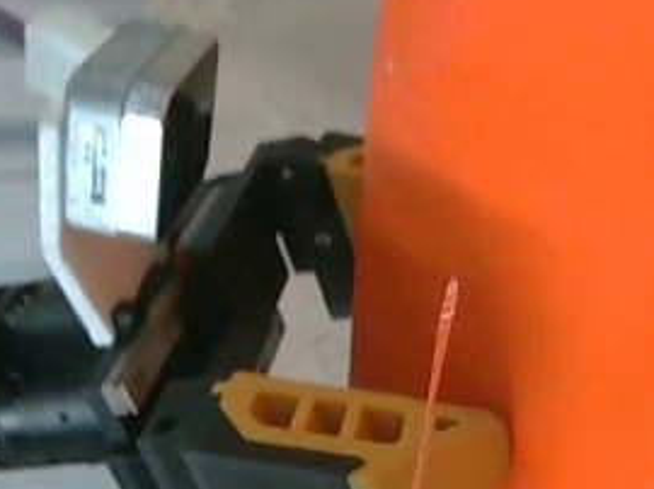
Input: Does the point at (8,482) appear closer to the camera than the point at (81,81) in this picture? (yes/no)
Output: no
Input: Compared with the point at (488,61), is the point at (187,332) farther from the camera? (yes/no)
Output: yes
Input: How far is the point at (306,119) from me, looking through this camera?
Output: 45.6 centimetres
